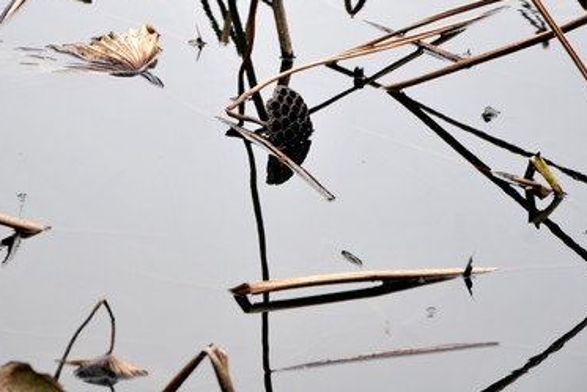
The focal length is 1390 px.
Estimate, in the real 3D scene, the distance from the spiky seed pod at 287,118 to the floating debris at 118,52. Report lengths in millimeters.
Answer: 382 mm.
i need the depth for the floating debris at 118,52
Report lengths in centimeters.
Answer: 230.8 cm.
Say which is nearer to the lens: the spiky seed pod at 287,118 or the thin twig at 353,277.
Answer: The thin twig.
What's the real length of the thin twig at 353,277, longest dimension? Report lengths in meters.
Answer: 0.331 m.
